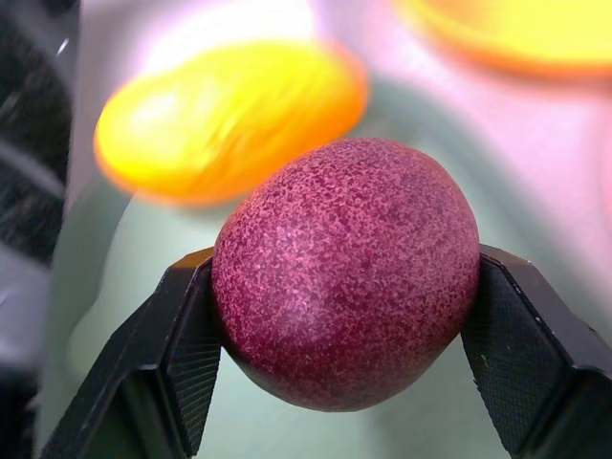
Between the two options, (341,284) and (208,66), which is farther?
(208,66)

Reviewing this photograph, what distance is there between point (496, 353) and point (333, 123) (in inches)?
4.17

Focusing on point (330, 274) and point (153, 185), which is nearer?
point (330, 274)

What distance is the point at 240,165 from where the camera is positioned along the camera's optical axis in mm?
146

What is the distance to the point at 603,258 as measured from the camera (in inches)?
5.31

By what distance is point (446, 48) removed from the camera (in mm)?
206

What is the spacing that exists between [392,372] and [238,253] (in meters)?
0.04

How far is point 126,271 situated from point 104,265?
0.01 m

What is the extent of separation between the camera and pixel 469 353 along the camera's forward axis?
0.09 m

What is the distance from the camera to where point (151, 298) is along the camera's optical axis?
0.07 metres

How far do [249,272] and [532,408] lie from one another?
0.06 meters

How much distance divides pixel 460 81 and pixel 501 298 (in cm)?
15.5

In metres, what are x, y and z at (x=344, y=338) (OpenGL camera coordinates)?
(0.008, -0.019, -0.066)

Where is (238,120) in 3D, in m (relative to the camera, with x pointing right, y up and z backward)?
(-0.023, 0.040, -0.138)

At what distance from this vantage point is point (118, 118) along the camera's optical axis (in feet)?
0.48

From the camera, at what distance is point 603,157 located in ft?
0.51

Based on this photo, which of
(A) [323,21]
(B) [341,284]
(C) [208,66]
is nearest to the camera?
(B) [341,284]

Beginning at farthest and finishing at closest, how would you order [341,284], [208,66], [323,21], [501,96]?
[323,21] > [501,96] > [208,66] > [341,284]

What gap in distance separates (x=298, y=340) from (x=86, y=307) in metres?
0.14

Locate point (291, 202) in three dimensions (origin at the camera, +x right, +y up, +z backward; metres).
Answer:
(-0.002, 0.005, -0.074)

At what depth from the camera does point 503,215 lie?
0.15m

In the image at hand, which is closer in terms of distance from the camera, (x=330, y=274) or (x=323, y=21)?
(x=330, y=274)

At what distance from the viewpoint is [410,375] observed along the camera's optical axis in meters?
0.07
